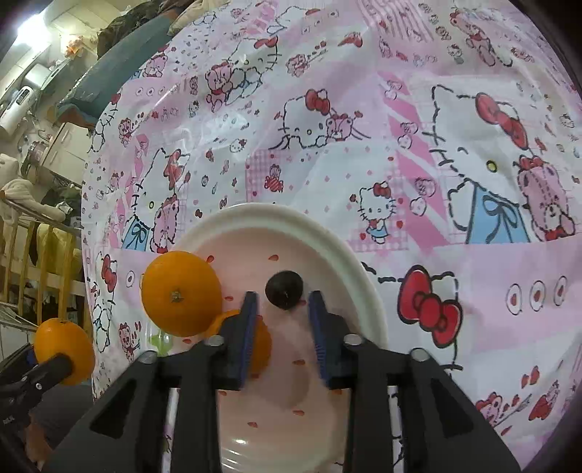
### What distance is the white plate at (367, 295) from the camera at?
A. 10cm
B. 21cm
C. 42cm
A

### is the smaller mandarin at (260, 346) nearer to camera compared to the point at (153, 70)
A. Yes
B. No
A

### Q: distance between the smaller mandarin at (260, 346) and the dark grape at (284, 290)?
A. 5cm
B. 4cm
B

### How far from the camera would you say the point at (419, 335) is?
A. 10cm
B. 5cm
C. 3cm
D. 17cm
A

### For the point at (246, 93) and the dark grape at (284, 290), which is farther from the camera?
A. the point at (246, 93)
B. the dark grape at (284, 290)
A

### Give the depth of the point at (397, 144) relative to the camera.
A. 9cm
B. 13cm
B

